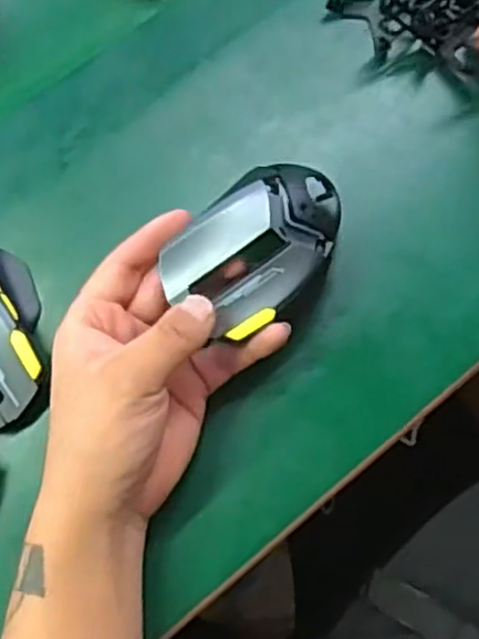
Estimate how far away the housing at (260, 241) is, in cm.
38.5
